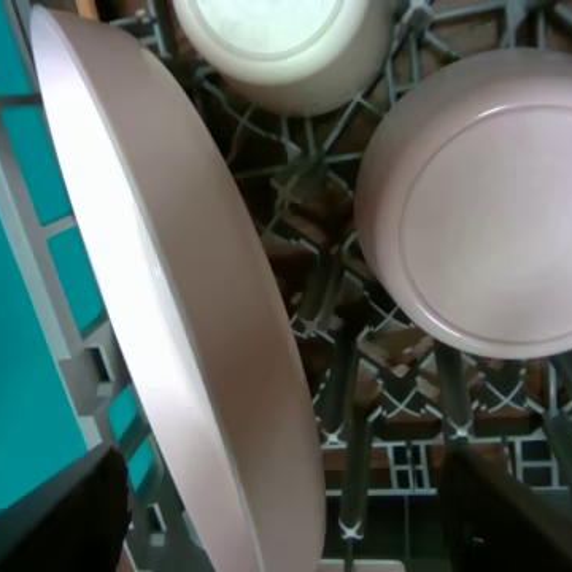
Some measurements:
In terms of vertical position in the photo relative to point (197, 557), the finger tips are further up.
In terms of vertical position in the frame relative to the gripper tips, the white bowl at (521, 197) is further up.
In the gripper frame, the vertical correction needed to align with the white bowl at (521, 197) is 27 millimeters up.
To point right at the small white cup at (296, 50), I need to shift 3 millimeters to the right and 71 millimeters up.
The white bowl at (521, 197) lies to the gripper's right.
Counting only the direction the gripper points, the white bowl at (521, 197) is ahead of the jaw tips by 92 millimeters.
